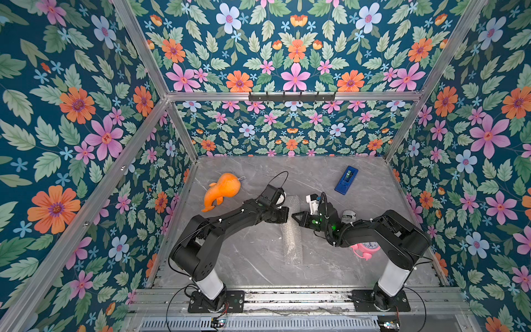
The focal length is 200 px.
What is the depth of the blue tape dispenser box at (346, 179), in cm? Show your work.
True span ≈ 16.4 cm
Edges: (339, 192), (353, 166)
Span in pixels = √((353 - 339)² + (192 - 166)²) = 30 px
Depth = focal length × true span / span in pixels = 200 × 16.4 / 30 = 109.3 cm
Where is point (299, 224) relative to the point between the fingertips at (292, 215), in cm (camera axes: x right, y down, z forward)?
2.5, 1.8, -9.0
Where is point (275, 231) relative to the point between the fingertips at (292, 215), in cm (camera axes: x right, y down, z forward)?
-7.7, 7.8, 1.2
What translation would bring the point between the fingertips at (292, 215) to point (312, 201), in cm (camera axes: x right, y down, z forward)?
8.4, -6.8, -5.2
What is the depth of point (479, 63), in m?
0.696
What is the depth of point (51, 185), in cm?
50.5
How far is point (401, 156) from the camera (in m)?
1.142
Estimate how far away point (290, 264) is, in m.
0.831
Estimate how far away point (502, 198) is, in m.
0.632
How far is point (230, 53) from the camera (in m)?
0.816
